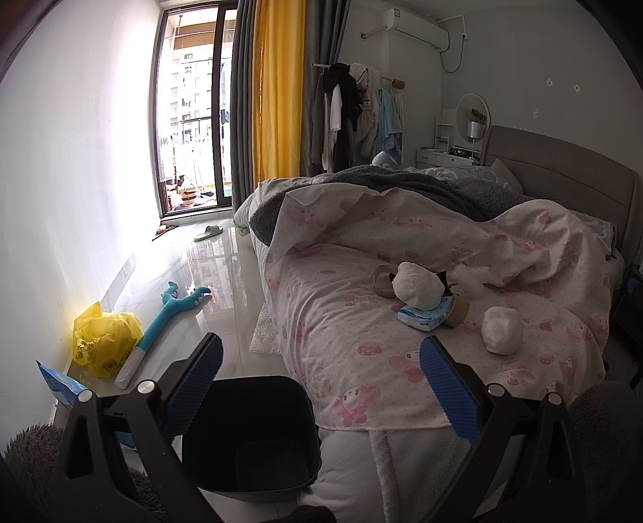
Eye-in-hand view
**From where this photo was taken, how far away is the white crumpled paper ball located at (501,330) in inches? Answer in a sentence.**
From where the picture was taken, the white crumpled paper ball located at (501,330) is about 9.2 in away.

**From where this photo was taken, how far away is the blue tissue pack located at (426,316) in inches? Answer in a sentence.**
From where the picture was taken, the blue tissue pack located at (426,316) is about 11.7 in away.

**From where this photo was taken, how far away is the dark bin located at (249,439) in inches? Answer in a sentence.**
From where the picture was taken, the dark bin located at (249,439) is about 20.0 in away.

